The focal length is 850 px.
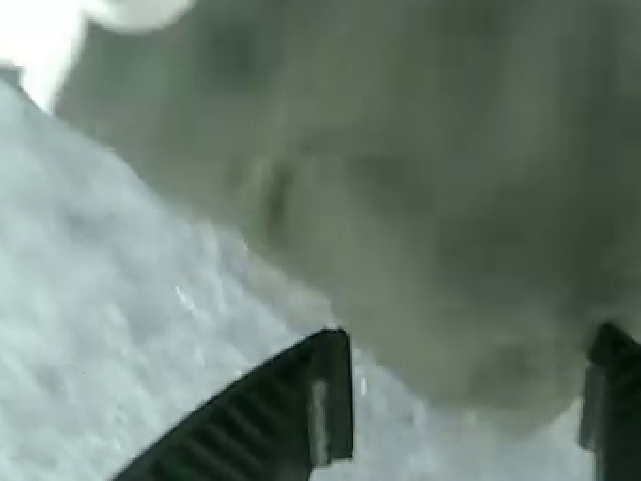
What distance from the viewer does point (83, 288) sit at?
18.2 centimetres

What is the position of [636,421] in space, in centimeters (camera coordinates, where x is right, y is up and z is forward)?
(4.0, -2.3, 10.5)

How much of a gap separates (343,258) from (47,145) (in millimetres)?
59

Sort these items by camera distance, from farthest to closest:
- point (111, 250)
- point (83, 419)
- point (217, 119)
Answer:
point (83, 419)
point (111, 250)
point (217, 119)

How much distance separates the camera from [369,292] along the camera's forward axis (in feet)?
0.54

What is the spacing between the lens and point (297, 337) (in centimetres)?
18.6

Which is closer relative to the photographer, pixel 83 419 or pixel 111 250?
pixel 111 250

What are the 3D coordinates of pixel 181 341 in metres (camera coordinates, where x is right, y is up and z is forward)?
(-0.030, -0.022, 0.187)

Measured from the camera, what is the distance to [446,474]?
20.6cm

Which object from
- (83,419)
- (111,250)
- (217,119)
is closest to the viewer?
(217,119)

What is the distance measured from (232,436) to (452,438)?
10.3 cm

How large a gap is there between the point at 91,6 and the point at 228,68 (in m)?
0.03

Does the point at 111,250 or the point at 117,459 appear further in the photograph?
the point at 117,459

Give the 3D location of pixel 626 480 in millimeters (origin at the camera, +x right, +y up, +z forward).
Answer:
(35, -27, 95)

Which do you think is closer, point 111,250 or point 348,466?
point 111,250

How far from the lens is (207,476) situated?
0.10 m

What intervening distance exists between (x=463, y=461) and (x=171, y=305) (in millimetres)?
79

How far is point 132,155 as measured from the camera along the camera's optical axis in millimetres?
163

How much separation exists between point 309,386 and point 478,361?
5.9cm

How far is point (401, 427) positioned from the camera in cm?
19.8

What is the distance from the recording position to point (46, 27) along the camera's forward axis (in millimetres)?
151

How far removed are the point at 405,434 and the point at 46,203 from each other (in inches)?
3.71

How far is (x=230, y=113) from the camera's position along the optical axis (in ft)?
0.49
